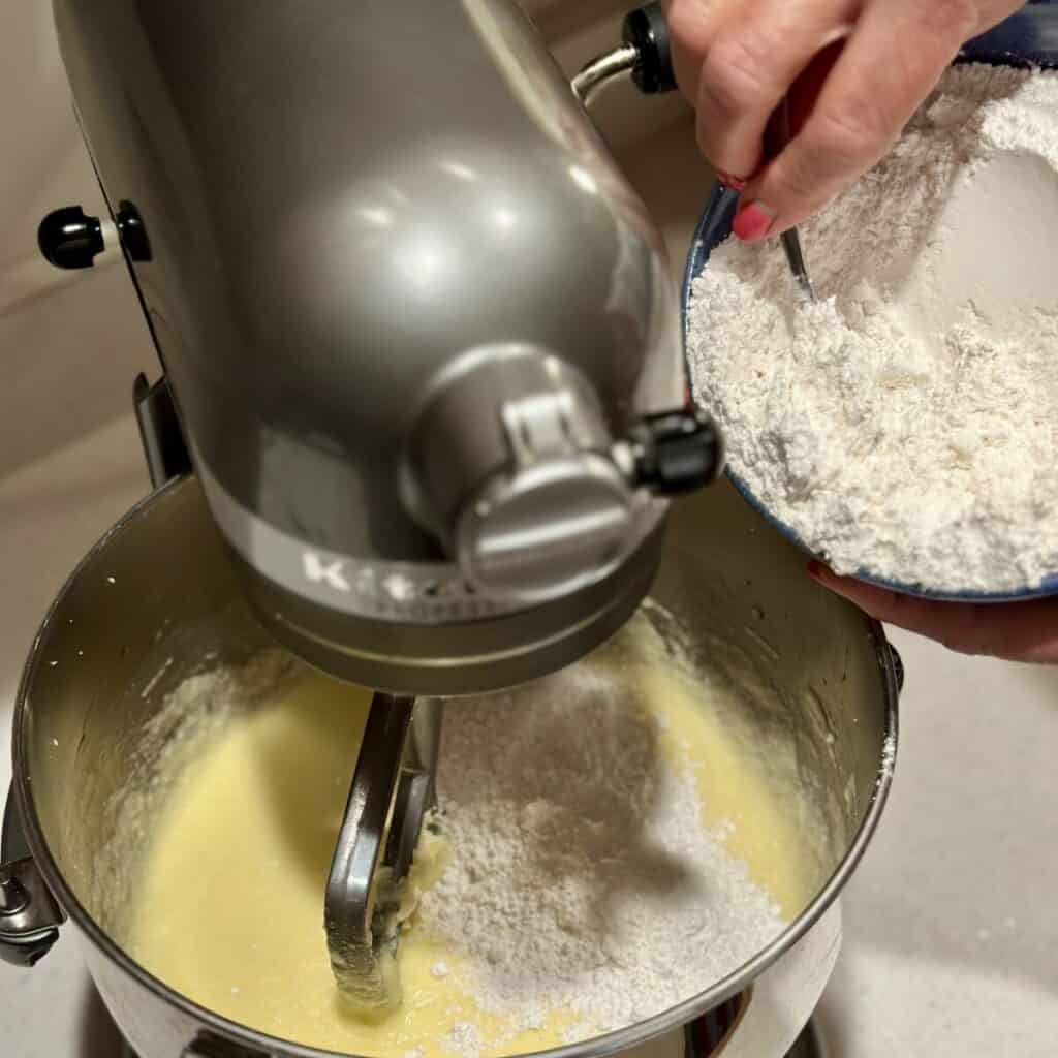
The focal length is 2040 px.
In this image, the depth of the surface at (211, 704) is roughly 32 inches.
Between the kitchenaid logo text @ (395, 587) and the flat beater attachment @ (381, 847), the distance is 6 inches.
Comparing the flat beater attachment with the kitchenaid logo text @ (395, 587), the object at greater depth is the flat beater attachment.
The surface at (914, 168) is at a depth of 25 inches.
The surface at (480, 351) appears at a camera distance of 17 inches.
The picture puts the surface at (1025, 63) at a depth of 24 inches.
The segment joining the surface at (211, 704) and the surface at (480, 351) has a length of 15 inches.
